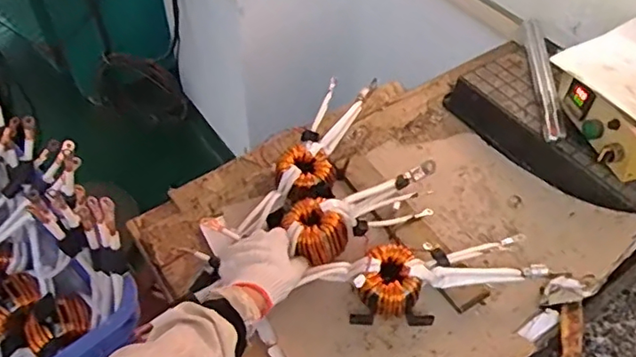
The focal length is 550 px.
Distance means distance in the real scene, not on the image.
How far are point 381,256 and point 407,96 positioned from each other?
38.3cm

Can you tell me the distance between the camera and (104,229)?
545 mm

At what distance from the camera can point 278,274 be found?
613mm

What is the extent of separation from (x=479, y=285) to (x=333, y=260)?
19.2 cm

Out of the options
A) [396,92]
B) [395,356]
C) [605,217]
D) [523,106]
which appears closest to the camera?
[395,356]

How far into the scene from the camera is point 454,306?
2.338ft

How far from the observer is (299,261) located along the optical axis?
709mm

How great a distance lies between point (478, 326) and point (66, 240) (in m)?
0.494

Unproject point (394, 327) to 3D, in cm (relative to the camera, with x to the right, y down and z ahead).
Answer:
(9.8, 18.9, 69.6)

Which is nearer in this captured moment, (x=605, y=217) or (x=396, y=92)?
(x=605, y=217)

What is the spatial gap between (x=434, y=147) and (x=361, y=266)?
30.9 centimetres

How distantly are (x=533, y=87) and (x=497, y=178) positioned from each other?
0.170 m

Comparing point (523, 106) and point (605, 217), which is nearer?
point (605, 217)

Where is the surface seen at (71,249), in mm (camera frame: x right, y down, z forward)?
(-260, 74, 577)

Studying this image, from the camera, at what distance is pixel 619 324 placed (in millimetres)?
672

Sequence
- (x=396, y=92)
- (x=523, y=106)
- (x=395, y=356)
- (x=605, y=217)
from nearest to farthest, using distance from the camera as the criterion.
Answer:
(x=395, y=356) < (x=605, y=217) < (x=523, y=106) < (x=396, y=92)

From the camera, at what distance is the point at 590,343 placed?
2.148 feet

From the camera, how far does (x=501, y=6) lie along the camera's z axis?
39.82 inches

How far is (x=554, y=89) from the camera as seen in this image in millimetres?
895

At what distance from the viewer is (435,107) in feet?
3.187

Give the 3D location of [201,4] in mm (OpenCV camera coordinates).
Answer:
(-295, -438, 1382)

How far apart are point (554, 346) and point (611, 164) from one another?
0.283 m

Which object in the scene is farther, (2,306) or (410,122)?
(410,122)
